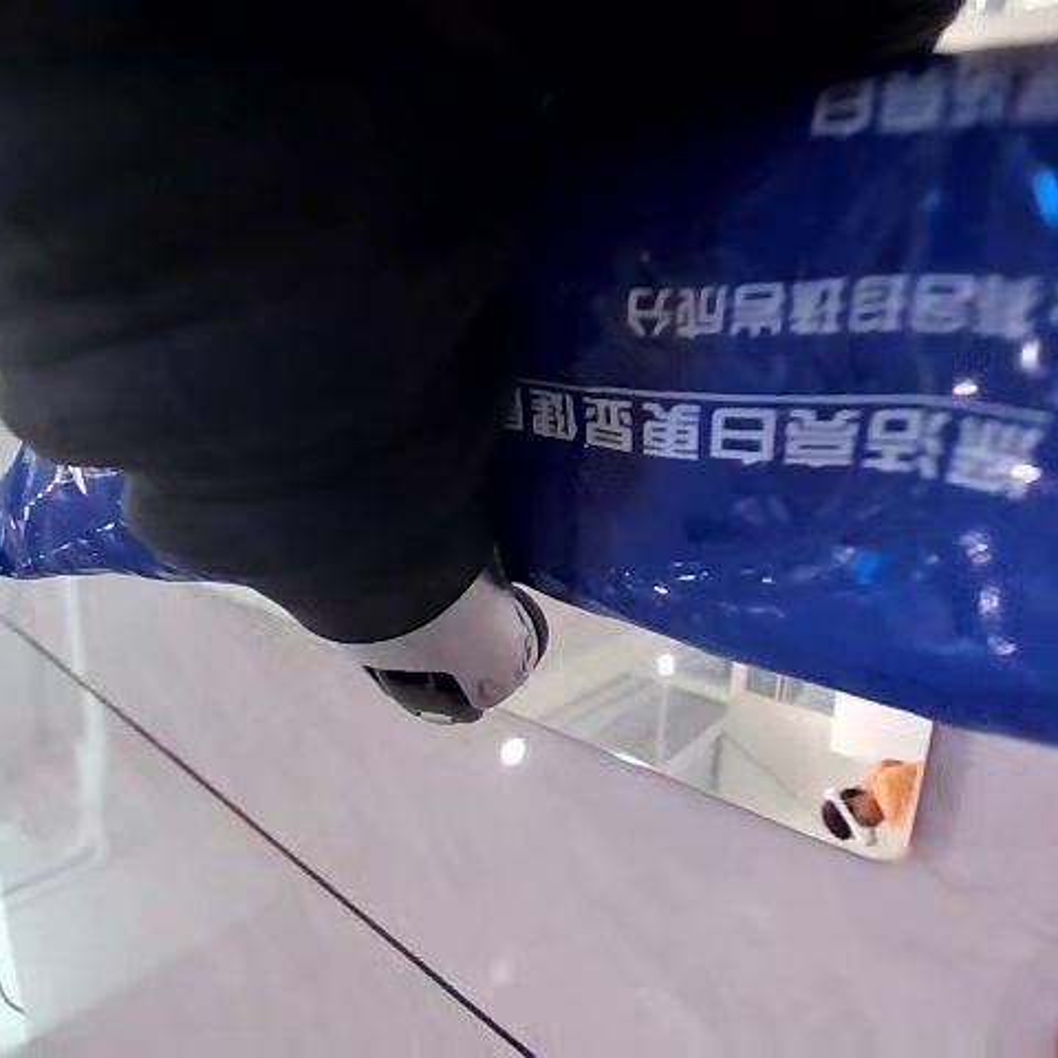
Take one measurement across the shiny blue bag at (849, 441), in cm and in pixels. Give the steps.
Physical size ≈ 5.1 cm
Endpoints: (849, 84), (849, 691)
Size in pixels = 691 − 84 = 607 px
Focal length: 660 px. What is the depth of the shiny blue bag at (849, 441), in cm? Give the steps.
Distance from the camera = focal length × physical size / size in pixels = 660 × 5.1 / 607 = 5.5 cm
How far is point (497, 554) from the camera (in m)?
0.082
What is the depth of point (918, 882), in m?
0.217
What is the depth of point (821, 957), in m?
0.241
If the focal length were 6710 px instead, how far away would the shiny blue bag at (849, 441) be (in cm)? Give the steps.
Distance from the camera = focal length × physical size / size in pixels = 6710 × 5.1 / 607 = 56.4 cm
